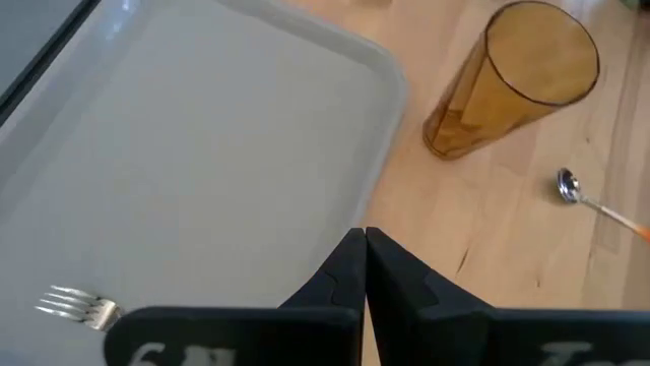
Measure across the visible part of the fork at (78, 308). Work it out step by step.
Real size: about 2.6 cm
Opposite edges: (74, 320), (85, 291)
Size in the image = sqrt((85 - 74)^2 + (320 - 291)^2) = 31 px
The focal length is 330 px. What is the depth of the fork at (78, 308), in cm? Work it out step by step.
Distance from the camera = focal length * real size / size in the image = 330 * 2.6 / 31 = 27.7 cm
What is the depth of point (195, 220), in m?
0.332
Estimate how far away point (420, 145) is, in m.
0.386
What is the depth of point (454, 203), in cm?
37.2
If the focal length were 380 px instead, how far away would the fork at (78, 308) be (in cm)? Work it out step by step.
Distance from the camera = focal length * real size / size in the image = 380 * 2.6 / 31 = 31.9 cm
